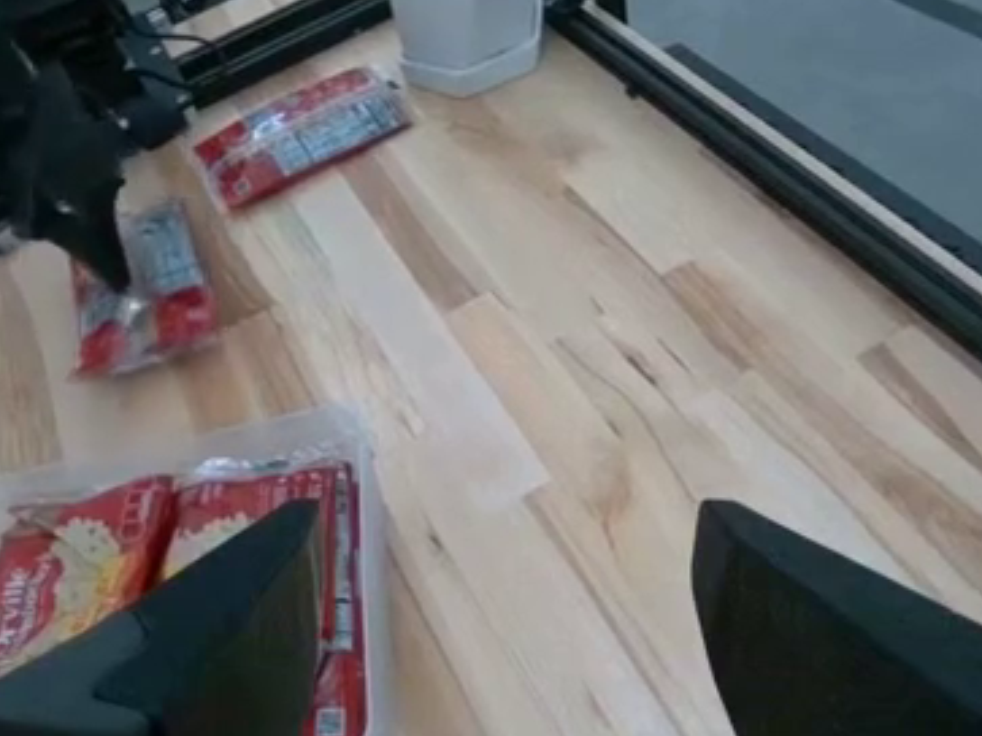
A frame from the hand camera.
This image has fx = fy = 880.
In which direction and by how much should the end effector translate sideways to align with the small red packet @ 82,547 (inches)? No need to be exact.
7 to the left
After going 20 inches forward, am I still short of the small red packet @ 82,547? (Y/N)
N
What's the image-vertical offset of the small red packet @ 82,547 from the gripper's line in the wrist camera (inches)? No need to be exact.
7 down
